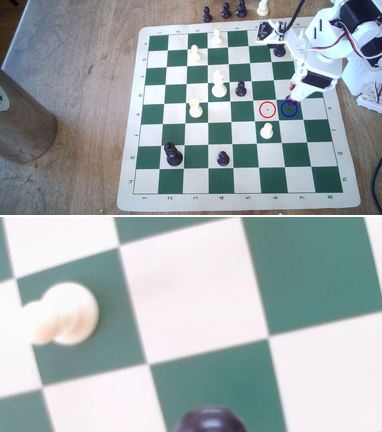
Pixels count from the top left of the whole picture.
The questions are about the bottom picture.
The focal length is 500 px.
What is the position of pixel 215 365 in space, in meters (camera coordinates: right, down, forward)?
(0.007, 0.012, 0.148)

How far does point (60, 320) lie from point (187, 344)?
0.039 m

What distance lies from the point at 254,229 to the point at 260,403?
0.052 m

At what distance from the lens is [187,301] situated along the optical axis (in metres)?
0.148

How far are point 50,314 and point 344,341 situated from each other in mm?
84

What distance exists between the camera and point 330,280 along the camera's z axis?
0.142m

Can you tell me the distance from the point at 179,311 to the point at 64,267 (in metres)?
0.039

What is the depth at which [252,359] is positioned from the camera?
0.147 meters

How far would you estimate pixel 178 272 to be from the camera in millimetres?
147

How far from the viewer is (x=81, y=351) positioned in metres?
0.153

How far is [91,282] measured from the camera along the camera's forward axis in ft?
0.494

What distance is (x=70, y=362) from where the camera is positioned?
0.154 m

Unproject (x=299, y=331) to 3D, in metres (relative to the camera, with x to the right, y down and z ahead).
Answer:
(0.032, 0.002, 0.144)

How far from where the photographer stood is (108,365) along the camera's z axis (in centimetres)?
15.3

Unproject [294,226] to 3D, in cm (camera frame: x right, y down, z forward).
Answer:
(3.0, -2.9, 14.1)

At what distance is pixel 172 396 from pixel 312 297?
0.051 metres

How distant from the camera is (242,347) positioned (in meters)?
0.147
